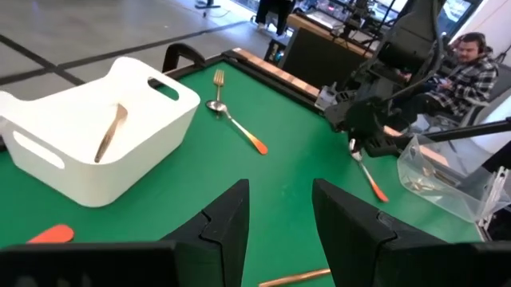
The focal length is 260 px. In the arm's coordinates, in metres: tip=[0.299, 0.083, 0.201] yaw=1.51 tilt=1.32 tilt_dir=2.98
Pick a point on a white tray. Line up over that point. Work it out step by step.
White tray: pixel (57, 124)
Spot straight below the gripper: below the picture
Offset right in the picture ≈ -0.211 m
Offset up in the picture ≈ 0.193 m
Picture right, in the arm's axes = (cos(yaw), sin(yaw)) = (cos(1.51), sin(1.51)) = (0.061, 0.998)
Picture up, in the arm's axes = (-sin(yaw), cos(yaw)) = (-0.998, 0.061)
Move = offset right · picture right + offset up · picture up = -0.211 · (0.061, 0.998) + 0.193 · (-0.998, 0.061) = (-0.205, -0.199) m
Target = tip + move = (0.299, 0.083) + (-0.205, -0.199) = (0.094, -0.116) m
Distance to move = √((-0.205)² + (-0.199)²) = 0.286 m
Lined up already (within 0.02 m)? 0.286 ≥ 0.02, so no
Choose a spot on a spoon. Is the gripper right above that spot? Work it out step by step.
Spoon: pixel (217, 106)
Spot straight below the gripper: below the picture
Offset right in the picture ≈ -0.031 m
Offset up in the picture ≈ 0.392 m
Picture right, in the arm's axes = (cos(yaw), sin(yaw)) = (cos(1.51), sin(1.51)) = (0.061, 0.998)
Picture up, in the arm's axes = (-sin(yaw), cos(yaw)) = (-0.998, 0.061)
Move = offset right · picture right + offset up · picture up = -0.031 · (0.061, 0.998) + 0.392 · (-0.998, 0.061) = (-0.393, -0.007) m
Target = tip + move = (0.299, 0.083) + (-0.393, -0.007) = (-0.094, 0.076) m
Distance to move = √((-0.393)² + (-0.007)²) = 0.393 m
Lined up (within 0.02 m)? 0.393 ≥ 0.02, so no
